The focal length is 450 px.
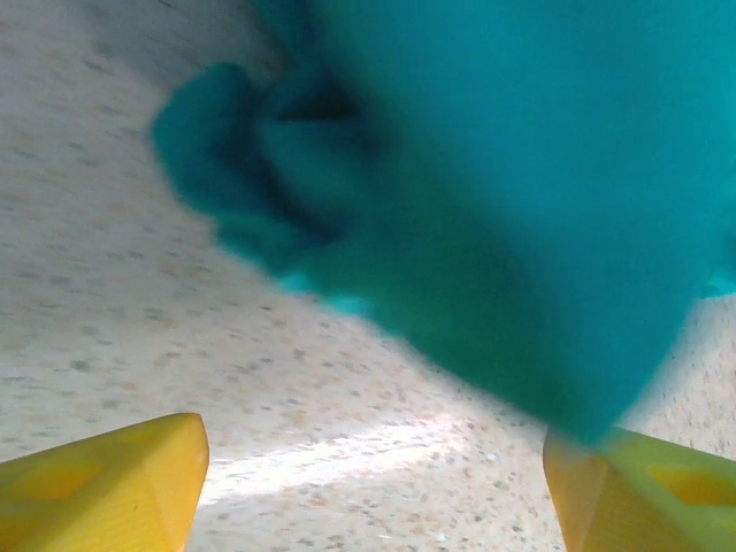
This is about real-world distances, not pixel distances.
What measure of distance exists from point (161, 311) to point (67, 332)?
0.029 metres

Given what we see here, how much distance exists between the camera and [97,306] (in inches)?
5.85

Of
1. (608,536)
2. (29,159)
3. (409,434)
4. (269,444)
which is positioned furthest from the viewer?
(409,434)

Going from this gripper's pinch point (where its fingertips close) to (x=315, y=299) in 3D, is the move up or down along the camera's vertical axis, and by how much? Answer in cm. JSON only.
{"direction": "up", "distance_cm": 2.5}

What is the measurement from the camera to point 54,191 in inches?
5.65

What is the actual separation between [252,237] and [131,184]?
44 millimetres

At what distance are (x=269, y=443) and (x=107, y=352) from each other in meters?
0.066

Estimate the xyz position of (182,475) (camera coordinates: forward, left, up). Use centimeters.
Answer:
(8.3, 3.5, -3.7)

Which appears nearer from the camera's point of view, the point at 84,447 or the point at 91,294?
the point at 84,447

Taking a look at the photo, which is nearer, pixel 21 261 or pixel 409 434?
pixel 21 261

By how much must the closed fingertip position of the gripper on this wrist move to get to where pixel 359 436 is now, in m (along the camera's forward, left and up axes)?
(0.089, 0.005, -0.031)

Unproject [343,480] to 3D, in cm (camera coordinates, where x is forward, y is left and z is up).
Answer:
(18.0, 1.0, -8.3)

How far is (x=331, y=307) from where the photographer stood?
0.579 ft

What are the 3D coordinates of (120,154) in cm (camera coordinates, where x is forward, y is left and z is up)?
(14.9, 8.3, 4.1)

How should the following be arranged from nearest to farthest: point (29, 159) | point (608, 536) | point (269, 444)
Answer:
point (608, 536) → point (29, 159) → point (269, 444)

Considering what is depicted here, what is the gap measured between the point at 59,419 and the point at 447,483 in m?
0.153

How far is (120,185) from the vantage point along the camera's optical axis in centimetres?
15.0

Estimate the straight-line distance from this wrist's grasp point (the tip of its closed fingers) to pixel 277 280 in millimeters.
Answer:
88

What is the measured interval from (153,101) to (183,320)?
0.250 ft

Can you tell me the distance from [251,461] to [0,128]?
0.139 metres

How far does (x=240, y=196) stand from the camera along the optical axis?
0.518ft

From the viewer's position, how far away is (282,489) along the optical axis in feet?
0.564

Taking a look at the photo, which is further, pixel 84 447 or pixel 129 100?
pixel 129 100

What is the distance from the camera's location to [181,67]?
0.155 m

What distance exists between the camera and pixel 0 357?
14.0cm

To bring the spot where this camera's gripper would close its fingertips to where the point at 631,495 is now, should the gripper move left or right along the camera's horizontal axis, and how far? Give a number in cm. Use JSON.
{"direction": "right", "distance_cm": 3.7}

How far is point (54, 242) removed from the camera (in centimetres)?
14.4
